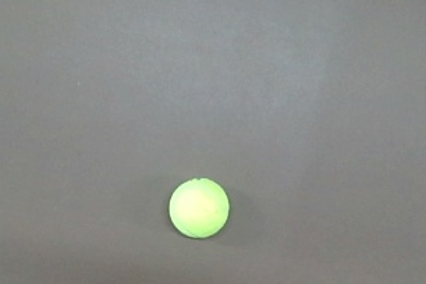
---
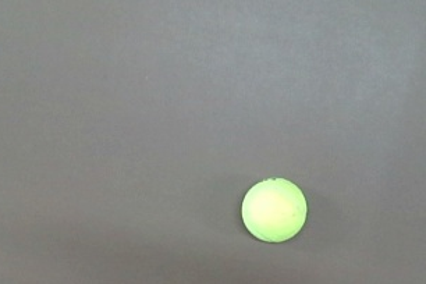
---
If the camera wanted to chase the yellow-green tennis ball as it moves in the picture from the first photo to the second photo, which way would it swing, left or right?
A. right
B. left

A.

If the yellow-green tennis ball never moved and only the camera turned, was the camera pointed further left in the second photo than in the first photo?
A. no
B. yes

B.

